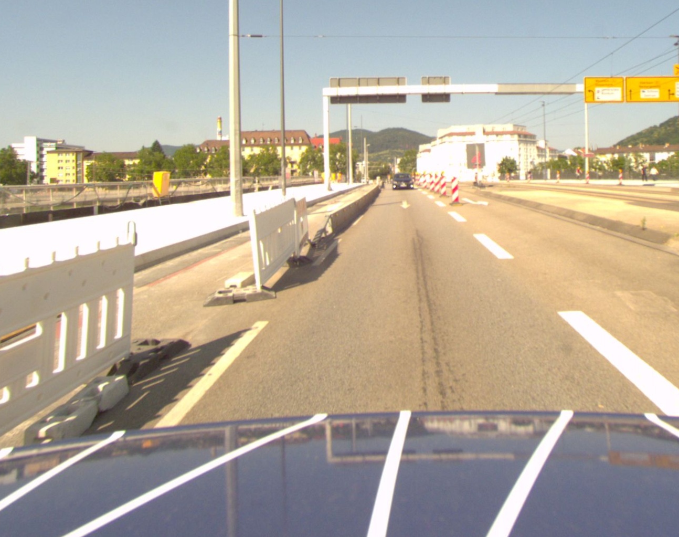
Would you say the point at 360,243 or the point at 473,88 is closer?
the point at 360,243

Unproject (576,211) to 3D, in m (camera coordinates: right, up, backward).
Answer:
(7.37, 1.66, -13.94)

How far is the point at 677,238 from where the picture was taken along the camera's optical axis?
852 cm

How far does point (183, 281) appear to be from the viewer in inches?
326

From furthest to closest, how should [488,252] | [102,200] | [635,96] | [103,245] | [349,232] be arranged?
[635,96] → [102,200] → [349,232] → [103,245] → [488,252]

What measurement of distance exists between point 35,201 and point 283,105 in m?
10.4

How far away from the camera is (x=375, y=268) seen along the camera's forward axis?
27.4 ft

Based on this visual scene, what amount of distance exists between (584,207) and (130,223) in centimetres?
1453

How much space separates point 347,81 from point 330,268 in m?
29.9

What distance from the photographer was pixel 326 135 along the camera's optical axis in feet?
115

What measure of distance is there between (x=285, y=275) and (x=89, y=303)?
4520 millimetres

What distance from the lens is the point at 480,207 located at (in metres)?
18.8

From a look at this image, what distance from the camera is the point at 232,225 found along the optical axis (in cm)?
1439

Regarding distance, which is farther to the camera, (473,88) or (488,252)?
(473,88)

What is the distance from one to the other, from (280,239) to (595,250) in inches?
232

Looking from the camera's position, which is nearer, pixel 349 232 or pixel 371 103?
pixel 349 232

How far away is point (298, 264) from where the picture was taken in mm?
8369

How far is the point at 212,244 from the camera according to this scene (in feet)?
39.8

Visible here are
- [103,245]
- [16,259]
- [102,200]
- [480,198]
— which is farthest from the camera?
[480,198]

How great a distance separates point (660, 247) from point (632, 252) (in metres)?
0.55

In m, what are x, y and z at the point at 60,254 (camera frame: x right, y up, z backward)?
(-5.22, 0.35, -10.07)

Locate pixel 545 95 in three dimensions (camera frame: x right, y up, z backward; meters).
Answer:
(15.78, 12.92, -32.99)

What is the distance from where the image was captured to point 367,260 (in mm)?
9078
